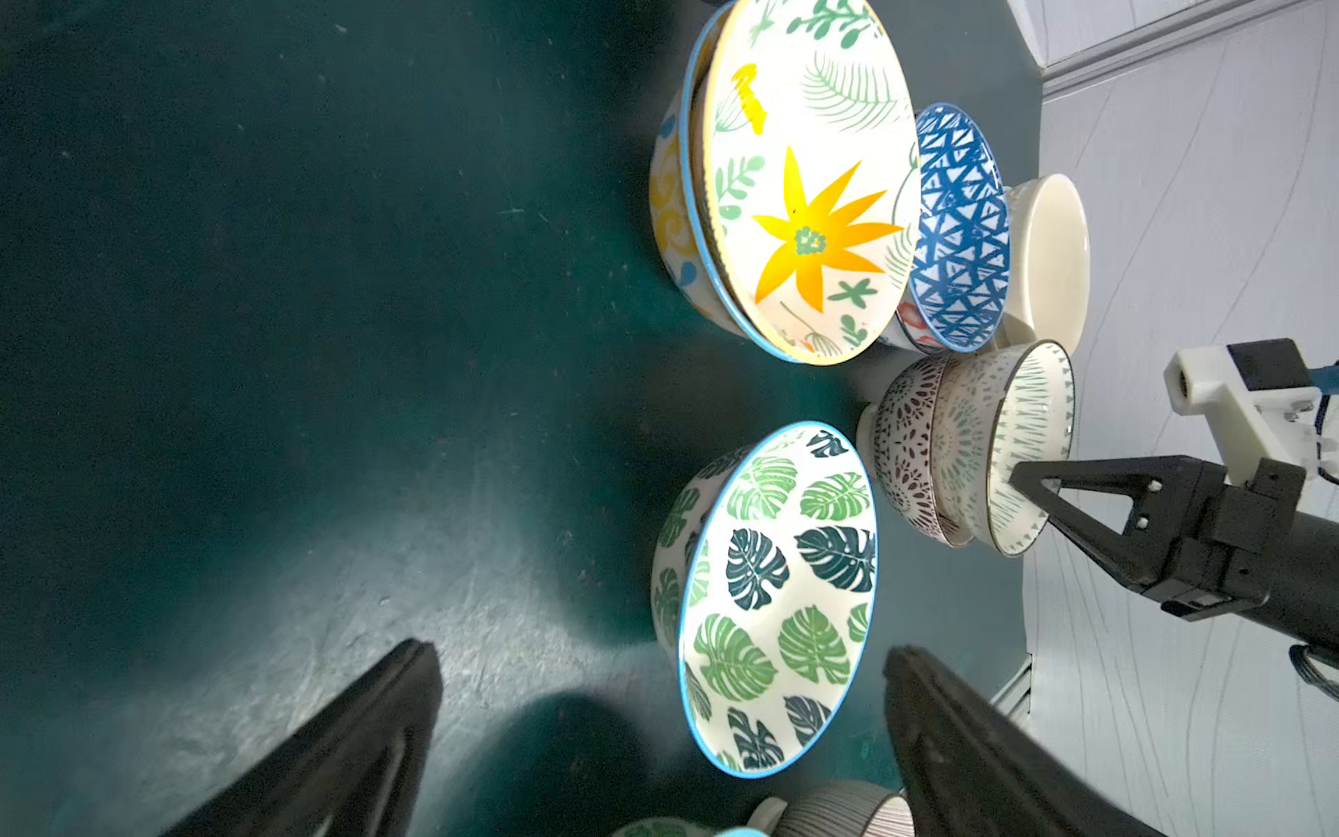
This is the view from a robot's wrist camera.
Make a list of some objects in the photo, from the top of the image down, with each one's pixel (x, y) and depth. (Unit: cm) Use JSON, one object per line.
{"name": "blue patterned bowl", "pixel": [959, 283], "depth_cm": 27.2}
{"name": "beige patterned bowl", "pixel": [994, 412], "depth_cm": 22.5}
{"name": "brown patterned bowl", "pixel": [894, 435], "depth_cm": 26.4}
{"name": "green leaf bowl", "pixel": [763, 582], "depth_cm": 22.3}

